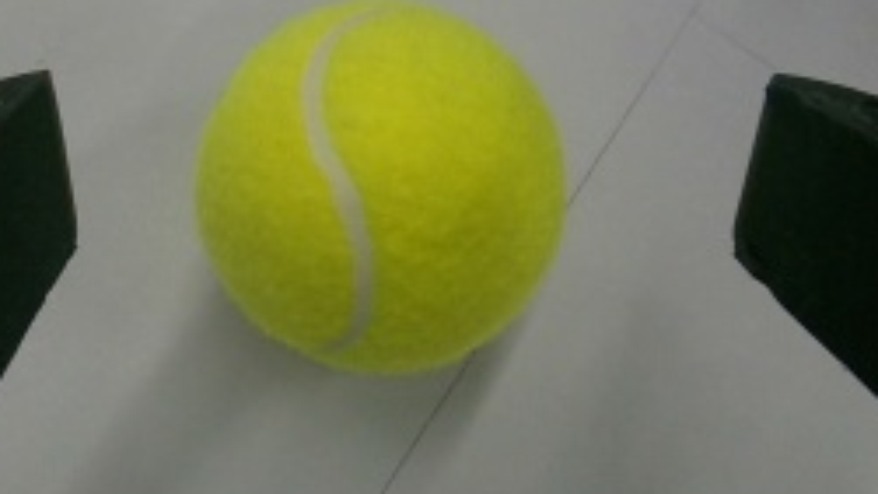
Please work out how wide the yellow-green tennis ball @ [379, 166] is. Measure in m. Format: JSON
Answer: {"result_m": 0.058}
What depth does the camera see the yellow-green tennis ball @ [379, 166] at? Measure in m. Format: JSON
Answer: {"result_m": 0.109}
